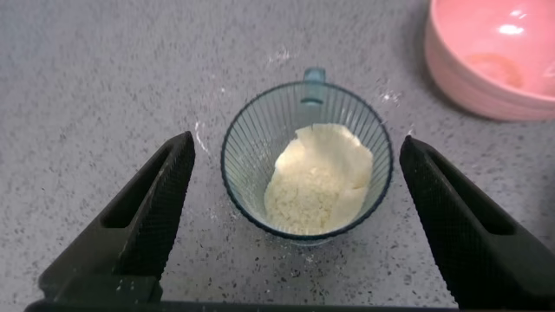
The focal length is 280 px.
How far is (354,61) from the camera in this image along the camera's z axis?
0.291m

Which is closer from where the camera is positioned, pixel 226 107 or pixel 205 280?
pixel 205 280

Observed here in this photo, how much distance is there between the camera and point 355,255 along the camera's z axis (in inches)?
8.52

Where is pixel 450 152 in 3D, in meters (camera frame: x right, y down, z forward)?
(0.154, -0.003, 0.240)

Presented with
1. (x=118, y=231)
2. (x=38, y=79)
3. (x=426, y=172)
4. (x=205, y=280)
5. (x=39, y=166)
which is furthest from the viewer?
(x=38, y=79)

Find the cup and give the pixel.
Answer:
(305, 160)

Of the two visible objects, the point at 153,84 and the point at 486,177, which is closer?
the point at 486,177

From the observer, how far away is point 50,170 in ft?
0.919

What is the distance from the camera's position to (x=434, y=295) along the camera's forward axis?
0.654ft

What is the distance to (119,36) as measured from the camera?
0.349 meters

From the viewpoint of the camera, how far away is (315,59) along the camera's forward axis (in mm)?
299

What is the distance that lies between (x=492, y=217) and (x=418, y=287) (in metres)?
0.151

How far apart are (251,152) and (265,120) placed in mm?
20

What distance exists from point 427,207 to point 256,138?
0.094 metres

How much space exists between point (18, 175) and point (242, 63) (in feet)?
0.843

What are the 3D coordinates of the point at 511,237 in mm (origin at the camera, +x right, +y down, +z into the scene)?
(64, 22, 74)

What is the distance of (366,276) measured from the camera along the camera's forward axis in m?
0.210

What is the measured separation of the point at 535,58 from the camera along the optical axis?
0.244 metres
